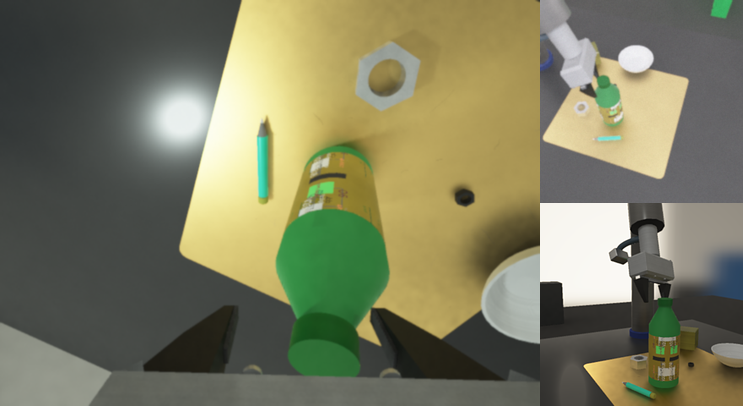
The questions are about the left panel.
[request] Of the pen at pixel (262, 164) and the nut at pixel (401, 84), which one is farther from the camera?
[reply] the pen
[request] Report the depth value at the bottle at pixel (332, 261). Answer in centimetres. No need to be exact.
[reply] about 14 cm
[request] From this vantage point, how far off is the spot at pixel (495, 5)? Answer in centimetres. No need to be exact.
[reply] about 18 cm
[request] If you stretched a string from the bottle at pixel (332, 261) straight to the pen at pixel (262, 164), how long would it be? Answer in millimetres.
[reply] about 147 mm
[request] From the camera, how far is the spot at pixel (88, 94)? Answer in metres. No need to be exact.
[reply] about 0.28 m
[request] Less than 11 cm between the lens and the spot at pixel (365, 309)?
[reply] no
